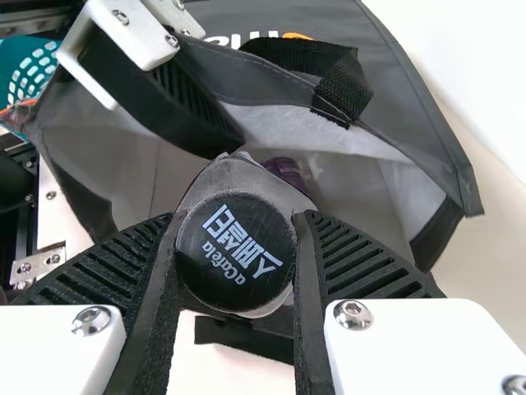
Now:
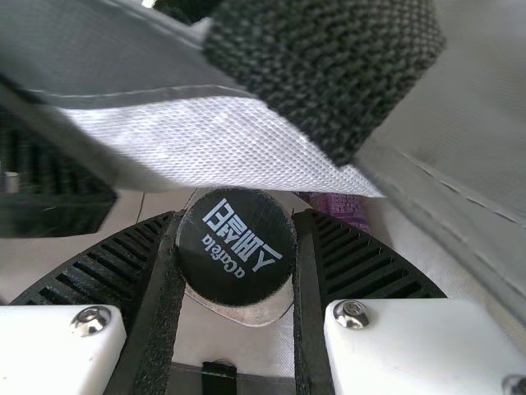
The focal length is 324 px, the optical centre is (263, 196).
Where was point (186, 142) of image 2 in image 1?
[271, 122]
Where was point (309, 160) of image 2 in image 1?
[320, 136]
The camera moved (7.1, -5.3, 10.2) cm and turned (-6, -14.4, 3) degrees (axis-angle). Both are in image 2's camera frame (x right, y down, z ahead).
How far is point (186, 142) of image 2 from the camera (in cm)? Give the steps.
Same point in image 1: (271, 122)
Lens distortion: small
Without the rotation = (271, 122) rotated by (6, 14.4, -3) degrees = (351, 79)
Shift in x = 351 − 186 = 165 px
Pixels from centre = 351 − 263 = 88 px
Depth = (focal length × move right − pixels from centre × move ahead) ÷ shift = (324 × 7.1 − 88 × 10.2) ÷ 165 = (2300.4 − 897.6) ÷ 165 = 1402.8 ÷ 165 = 8.5 cm
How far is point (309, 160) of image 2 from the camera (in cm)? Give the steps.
Same point in image 1: (320, 136)
Lens distortion: small
Without the rotation = (320, 136) rotated by (6, 14.4, -3) degrees = (408, 88)
Shift in x = 408 − 309 = 99 px
Pixels from centre = 408 − 263 = 145 px
Depth = (focal length × move right − pixels from centre × move ahead) ÷ shift = (324 × 7.1 − 145 × 10.2) ÷ 99 = (2300.4 − 1479) ÷ 99 = 821.4 ÷ 99 = 8.3 cm
